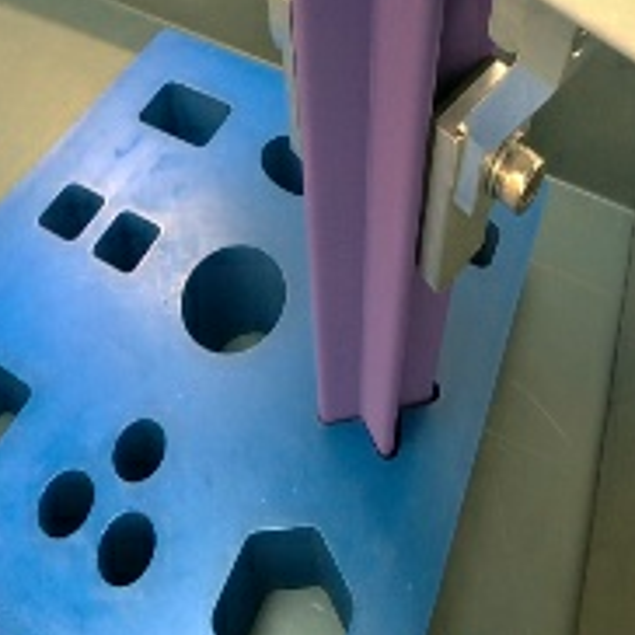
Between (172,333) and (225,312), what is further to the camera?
(225,312)

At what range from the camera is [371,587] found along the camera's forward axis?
171mm

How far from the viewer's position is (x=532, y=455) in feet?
0.804

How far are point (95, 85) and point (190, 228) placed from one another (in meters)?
0.191

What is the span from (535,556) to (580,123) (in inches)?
7.41

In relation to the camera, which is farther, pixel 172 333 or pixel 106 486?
pixel 172 333

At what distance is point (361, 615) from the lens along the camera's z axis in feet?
0.550

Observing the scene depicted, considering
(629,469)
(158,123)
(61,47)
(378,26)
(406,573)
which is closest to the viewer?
(378,26)

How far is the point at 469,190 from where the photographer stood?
0.114m

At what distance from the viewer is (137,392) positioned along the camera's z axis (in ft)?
0.694

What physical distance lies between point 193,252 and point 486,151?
0.161 metres

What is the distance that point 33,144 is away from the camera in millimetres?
359

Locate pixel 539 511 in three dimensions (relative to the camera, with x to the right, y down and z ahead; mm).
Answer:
(97, 64, 233)

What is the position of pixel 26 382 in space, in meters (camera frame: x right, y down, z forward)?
(-0.111, 0.018, 0.216)

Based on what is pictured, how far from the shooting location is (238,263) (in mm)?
249

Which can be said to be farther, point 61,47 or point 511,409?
point 61,47

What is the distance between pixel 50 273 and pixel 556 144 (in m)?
0.275

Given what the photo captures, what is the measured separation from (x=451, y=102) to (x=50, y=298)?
0.186 m

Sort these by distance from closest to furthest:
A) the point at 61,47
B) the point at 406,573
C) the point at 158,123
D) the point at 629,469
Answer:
the point at 406,573
the point at 629,469
the point at 158,123
the point at 61,47

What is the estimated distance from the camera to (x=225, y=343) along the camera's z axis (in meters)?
0.272

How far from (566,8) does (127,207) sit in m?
0.222

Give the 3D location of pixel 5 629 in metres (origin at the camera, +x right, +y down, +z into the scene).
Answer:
(-0.096, 0.072, 0.176)

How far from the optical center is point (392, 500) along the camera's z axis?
0.603ft
